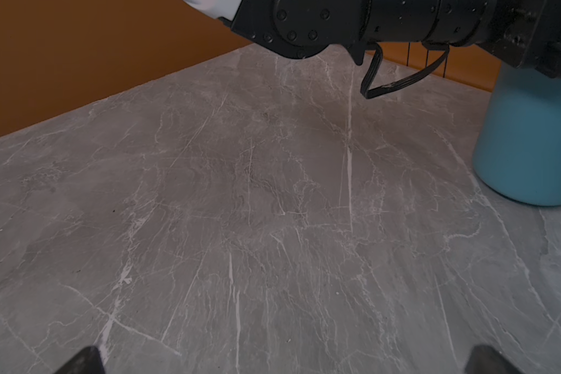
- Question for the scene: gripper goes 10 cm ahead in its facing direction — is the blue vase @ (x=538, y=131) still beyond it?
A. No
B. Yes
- B
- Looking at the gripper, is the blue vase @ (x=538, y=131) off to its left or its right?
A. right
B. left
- A
